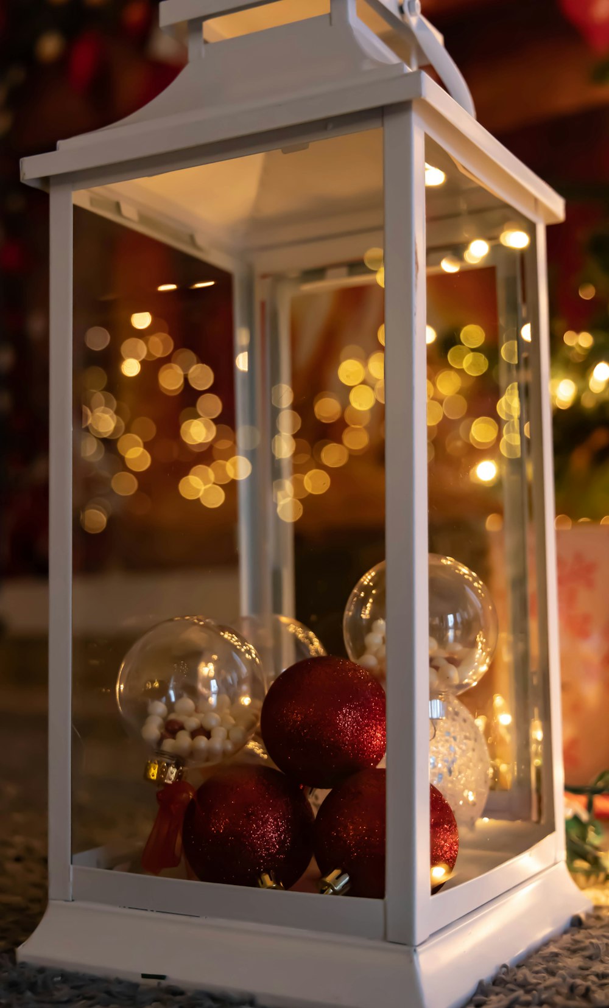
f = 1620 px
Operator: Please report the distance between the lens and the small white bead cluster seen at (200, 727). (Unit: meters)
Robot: Around 0.751 meters.
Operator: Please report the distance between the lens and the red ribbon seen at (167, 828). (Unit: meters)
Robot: Around 0.747 meters.
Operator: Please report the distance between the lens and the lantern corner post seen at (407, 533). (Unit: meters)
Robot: Around 0.672 meters.
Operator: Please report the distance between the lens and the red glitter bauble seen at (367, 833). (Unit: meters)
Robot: Around 0.690 meters.
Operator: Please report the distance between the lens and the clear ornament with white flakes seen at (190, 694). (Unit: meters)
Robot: Around 0.750 meters.
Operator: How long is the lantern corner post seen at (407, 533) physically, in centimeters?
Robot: I'd guess 35.1 centimeters.
